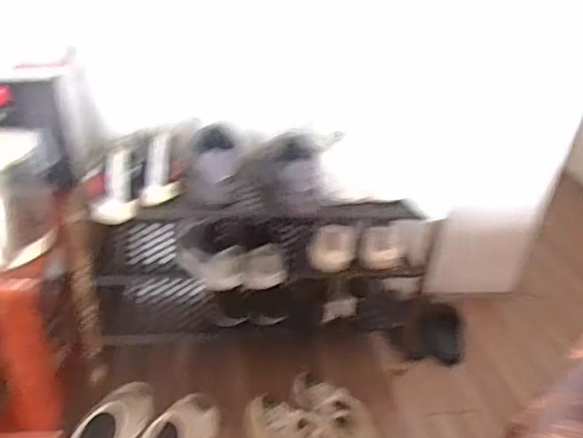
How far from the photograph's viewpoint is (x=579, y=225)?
199.0 centimetres

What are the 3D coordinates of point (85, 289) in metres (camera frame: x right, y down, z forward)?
(-0.426, 0.145, 1.119)

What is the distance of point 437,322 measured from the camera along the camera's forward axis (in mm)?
1453

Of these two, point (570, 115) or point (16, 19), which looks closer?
point (16, 19)

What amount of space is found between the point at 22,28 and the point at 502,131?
1268mm

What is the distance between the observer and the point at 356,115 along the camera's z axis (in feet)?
5.091

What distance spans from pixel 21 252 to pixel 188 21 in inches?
31.38

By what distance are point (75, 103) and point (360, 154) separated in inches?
30.55

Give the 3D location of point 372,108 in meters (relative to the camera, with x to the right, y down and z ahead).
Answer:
(0.234, -0.317, 1.559)

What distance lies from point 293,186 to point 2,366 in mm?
689

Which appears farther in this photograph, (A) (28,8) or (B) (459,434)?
(B) (459,434)

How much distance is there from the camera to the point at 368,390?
1.360 meters

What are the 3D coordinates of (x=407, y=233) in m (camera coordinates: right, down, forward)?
(0.263, 0.033, 1.230)

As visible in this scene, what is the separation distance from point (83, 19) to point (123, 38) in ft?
0.313

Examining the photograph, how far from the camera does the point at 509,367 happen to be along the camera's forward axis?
172.7 cm

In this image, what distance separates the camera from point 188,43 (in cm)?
141.2

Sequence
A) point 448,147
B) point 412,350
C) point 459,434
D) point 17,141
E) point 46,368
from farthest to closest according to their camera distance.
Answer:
point 448,147 → point 412,350 → point 459,434 → point 46,368 → point 17,141

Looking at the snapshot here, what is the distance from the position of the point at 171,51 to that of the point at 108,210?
570 mm

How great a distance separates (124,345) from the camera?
1.251 m

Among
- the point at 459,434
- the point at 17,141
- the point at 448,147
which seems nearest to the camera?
the point at 17,141

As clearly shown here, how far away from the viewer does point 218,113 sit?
4.754 ft

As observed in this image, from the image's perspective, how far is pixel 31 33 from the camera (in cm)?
114.7

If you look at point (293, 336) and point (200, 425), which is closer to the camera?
point (200, 425)
